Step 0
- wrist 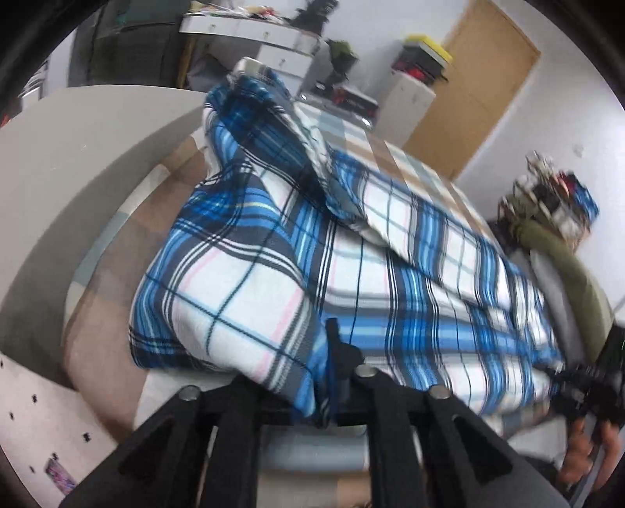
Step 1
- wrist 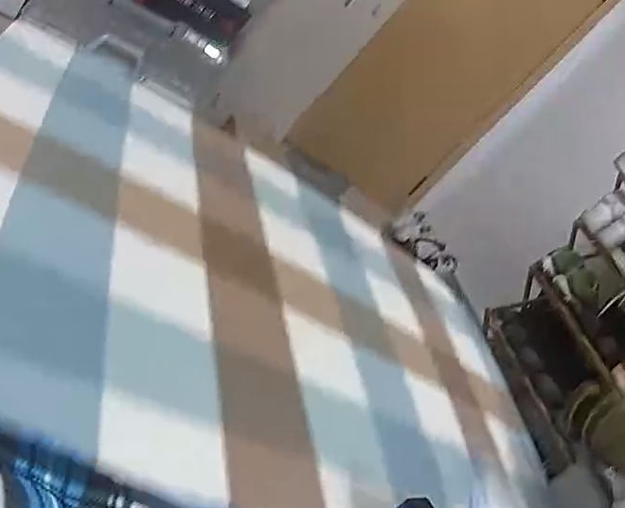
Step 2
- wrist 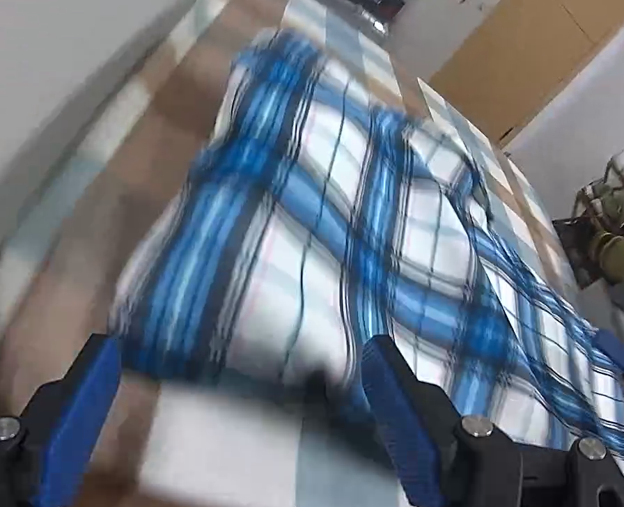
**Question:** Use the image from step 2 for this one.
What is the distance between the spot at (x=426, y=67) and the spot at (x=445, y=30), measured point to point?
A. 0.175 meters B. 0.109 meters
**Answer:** A. 0.175 meters

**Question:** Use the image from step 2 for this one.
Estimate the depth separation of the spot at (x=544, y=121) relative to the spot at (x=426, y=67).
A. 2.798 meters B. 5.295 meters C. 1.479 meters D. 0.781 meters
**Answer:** D. 0.781 meters

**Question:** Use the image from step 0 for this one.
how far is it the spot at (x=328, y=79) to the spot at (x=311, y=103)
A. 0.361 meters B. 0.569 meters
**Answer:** B. 0.569 meters

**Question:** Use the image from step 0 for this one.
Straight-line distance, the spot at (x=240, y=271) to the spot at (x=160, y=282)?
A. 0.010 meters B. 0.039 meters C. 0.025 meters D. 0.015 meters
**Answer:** B. 0.039 meters

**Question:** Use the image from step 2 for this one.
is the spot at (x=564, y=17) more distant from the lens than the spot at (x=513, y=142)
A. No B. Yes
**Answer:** A. No

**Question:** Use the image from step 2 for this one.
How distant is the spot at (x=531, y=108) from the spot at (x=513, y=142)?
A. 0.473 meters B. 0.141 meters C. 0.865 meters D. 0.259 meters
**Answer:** D. 0.259 meters

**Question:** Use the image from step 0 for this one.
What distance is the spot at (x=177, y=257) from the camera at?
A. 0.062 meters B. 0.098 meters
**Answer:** B. 0.098 meters

